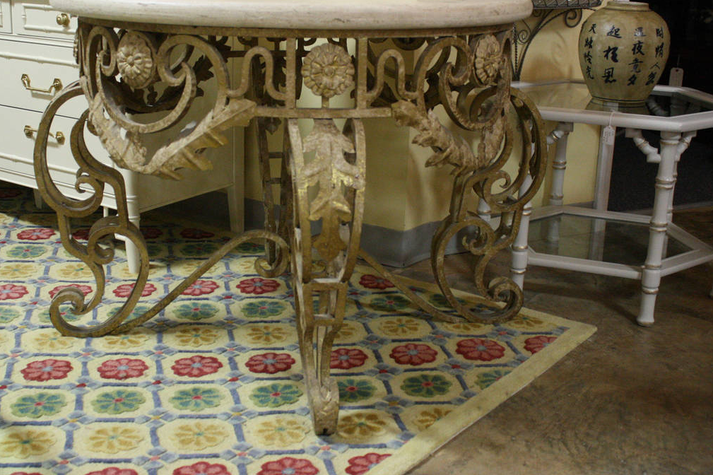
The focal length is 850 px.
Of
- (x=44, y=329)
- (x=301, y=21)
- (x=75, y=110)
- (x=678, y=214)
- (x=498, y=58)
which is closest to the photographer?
(x=301, y=21)

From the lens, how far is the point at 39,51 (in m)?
2.58

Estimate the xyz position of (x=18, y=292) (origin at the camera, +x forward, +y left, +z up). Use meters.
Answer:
(2.35, 0.93, -0.15)

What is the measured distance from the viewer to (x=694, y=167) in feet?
13.4

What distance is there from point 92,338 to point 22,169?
37.1 inches

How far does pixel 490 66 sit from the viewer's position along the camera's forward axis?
1778mm

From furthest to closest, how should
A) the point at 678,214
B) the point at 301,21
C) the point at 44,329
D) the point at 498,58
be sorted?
the point at 678,214, the point at 44,329, the point at 498,58, the point at 301,21

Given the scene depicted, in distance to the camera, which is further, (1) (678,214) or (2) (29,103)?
(1) (678,214)

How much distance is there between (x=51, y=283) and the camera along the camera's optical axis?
2423 mm

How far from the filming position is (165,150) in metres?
1.65

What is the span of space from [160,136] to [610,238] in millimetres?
1536

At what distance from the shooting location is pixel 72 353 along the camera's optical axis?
2.00m

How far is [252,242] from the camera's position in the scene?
2827 millimetres

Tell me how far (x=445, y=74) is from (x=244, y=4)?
456 millimetres

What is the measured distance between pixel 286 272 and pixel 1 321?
82 cm

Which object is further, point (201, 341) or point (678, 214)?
point (678, 214)

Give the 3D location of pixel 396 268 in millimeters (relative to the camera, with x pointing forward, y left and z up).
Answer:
(2640, -124, -94)

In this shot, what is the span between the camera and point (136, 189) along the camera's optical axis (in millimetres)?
2448

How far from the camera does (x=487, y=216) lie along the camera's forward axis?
100 inches

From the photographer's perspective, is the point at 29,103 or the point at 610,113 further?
the point at 29,103

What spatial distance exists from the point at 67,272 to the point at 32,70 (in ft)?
2.14

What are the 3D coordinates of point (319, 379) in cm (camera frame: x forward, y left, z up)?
(174, 8, -29)

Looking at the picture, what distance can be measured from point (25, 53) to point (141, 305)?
37.2 inches
